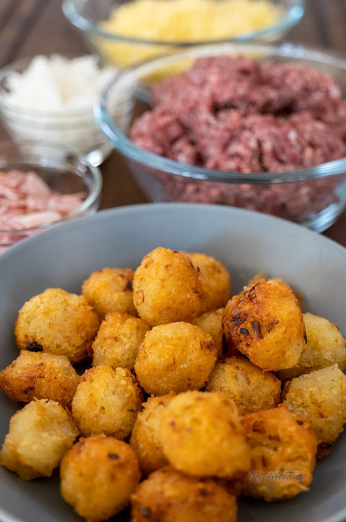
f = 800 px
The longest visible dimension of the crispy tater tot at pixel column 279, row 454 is three centimetres.
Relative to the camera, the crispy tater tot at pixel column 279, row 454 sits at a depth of twenty-five centimetres.
